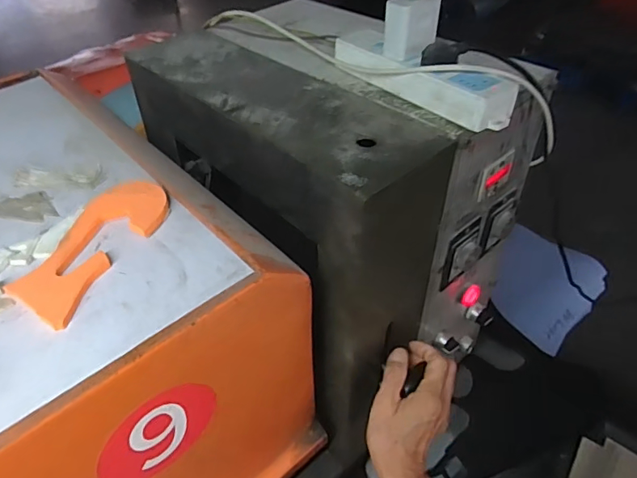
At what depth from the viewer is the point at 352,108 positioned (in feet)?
1.48

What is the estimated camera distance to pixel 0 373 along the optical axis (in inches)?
12.85

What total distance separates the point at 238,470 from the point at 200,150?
0.34m

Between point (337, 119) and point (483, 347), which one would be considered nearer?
point (337, 119)

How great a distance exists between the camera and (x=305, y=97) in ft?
1.53

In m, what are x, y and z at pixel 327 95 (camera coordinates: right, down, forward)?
(0.009, -0.145, 0.472)

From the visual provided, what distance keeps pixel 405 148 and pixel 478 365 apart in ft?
3.08

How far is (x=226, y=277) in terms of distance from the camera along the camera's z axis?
0.39m

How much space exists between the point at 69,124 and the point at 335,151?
348mm

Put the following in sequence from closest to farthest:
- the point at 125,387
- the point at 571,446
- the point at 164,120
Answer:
the point at 125,387 < the point at 164,120 < the point at 571,446

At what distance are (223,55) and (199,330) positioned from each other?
0.35m

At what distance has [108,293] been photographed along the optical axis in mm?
373

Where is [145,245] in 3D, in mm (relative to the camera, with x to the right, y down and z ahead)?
(-151, 5, 409)

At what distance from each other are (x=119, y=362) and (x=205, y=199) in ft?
0.60

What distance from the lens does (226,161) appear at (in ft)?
1.59

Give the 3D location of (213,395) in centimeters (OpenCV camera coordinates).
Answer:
(-8.9, 13.0, 40.9)

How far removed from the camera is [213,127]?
1.562 feet

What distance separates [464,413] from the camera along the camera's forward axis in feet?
3.81

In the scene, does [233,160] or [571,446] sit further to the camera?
[571,446]

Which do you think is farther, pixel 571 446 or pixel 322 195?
pixel 571 446

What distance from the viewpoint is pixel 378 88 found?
477 millimetres

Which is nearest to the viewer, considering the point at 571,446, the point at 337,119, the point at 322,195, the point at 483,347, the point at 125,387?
the point at 125,387

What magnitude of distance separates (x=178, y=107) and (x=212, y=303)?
0.867 ft
